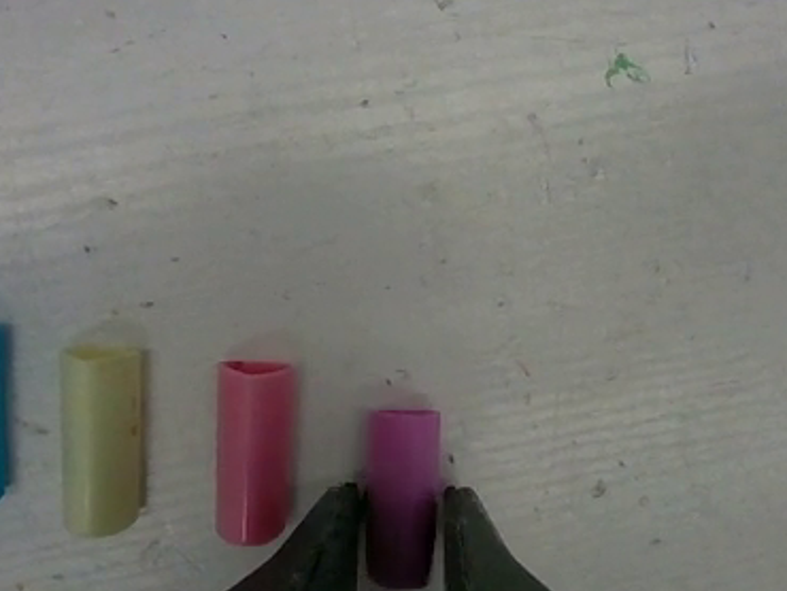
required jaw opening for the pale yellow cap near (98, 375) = 12 mm
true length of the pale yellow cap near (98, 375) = 32 mm
